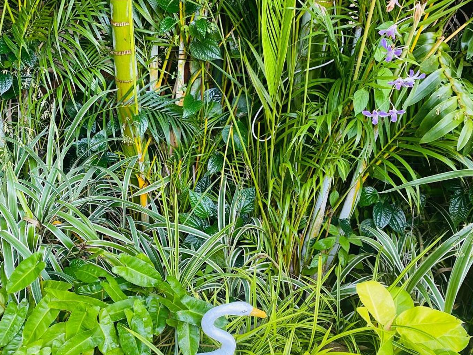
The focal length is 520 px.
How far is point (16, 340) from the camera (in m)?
1.768
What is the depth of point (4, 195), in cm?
213.7
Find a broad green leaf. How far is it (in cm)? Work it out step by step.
Position in the image: (431, 329)
Opposite edges: (395, 320), (468, 338)
Size in the image = √((468 - 395)² + (338 - 320)²) = 75 px
True size ≈ 24.4 cm
Depth = focal length × true size / size in the image = 520 × 24.4 / 75 = 169.2 cm
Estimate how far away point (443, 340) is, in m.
1.692
